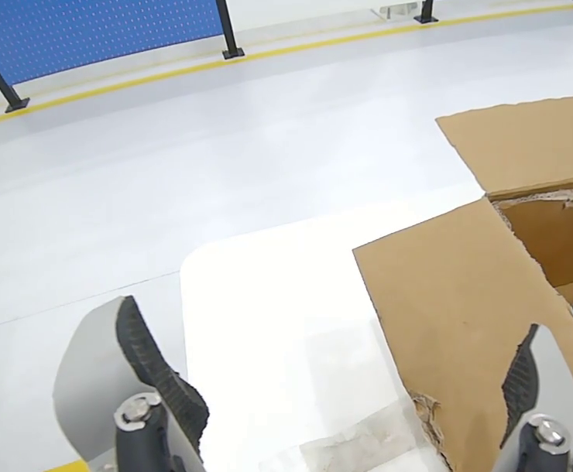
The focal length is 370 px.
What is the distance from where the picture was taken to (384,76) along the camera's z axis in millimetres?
2274

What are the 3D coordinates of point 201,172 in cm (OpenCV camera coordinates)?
(-37.7, -28.0, 181.9)

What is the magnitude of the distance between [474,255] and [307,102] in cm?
202.6

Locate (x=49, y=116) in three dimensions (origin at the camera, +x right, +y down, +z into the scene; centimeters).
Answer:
(-136.9, -68.1, 244.3)

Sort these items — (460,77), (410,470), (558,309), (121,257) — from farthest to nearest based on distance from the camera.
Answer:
(460,77) > (121,257) > (410,470) > (558,309)

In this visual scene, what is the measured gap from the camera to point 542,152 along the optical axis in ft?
1.070

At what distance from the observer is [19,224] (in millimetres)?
1729

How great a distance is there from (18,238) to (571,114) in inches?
74.81

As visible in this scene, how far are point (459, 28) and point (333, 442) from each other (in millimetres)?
3097

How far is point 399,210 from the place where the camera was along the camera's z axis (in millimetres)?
537

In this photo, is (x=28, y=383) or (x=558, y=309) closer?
(x=558, y=309)

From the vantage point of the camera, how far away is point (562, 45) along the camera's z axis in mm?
2370

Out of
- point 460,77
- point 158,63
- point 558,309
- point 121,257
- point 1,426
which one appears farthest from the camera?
point 158,63

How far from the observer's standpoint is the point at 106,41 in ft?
8.449

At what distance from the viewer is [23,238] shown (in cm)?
165.2

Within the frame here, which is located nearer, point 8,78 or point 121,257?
point 121,257

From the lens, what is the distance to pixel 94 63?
104.10 inches

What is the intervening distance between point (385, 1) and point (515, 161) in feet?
9.490

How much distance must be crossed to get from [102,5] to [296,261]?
2.599 metres

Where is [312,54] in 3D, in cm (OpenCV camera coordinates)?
(17.4, -114.4, 259.0)

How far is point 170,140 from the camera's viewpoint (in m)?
2.050

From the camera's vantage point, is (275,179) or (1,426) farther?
(275,179)

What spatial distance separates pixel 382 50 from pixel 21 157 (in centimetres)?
215.8
